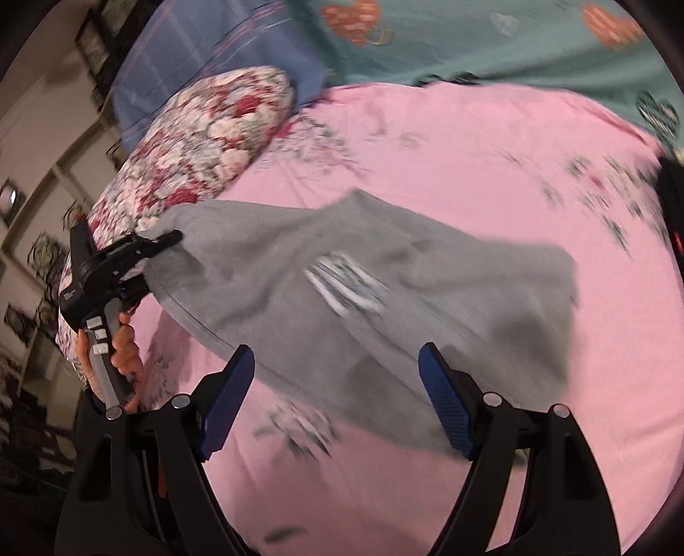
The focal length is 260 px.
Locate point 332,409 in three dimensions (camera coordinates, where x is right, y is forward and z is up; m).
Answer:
(-0.005, 0.191, -0.102)

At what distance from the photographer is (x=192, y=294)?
266mm

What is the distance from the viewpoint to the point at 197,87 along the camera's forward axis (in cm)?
52.8

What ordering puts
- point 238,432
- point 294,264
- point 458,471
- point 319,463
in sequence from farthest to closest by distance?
point 294,264, point 238,432, point 319,463, point 458,471

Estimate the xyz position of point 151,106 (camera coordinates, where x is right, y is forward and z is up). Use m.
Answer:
(-0.869, 0.795, 0.808)

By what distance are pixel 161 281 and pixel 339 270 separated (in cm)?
20.8

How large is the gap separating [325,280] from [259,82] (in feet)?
1.787

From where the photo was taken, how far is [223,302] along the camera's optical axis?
26.8cm

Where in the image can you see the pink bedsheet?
(470, 141)

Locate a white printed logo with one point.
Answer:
(346, 285)

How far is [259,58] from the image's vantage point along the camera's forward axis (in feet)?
1.678

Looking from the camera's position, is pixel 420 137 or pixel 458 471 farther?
pixel 420 137

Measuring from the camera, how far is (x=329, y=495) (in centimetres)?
14.8

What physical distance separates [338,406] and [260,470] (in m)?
0.091

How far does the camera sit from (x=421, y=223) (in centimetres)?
25.2

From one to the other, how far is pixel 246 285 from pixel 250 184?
0.284 metres

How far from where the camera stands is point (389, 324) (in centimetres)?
21.2

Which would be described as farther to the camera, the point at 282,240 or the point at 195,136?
the point at 195,136

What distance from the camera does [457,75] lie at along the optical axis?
38.2 cm
